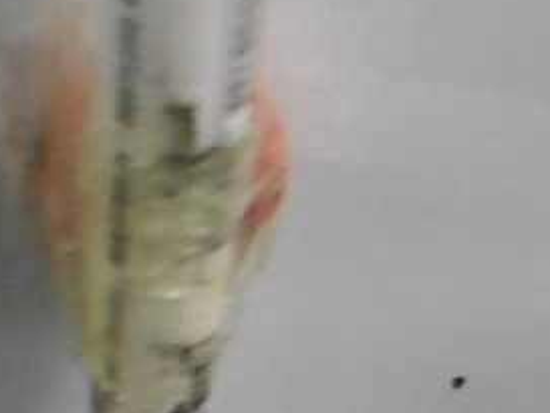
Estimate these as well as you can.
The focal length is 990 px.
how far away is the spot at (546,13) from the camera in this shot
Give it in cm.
12.9 centimeters.
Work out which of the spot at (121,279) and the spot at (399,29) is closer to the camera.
The spot at (121,279).
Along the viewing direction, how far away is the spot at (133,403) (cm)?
12.0 centimeters.
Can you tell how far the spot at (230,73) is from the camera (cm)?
9.1 centimeters.
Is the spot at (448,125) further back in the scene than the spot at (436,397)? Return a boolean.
False
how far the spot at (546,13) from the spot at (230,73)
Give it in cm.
5.5 centimeters.
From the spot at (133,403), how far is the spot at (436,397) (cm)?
7.0 centimeters.
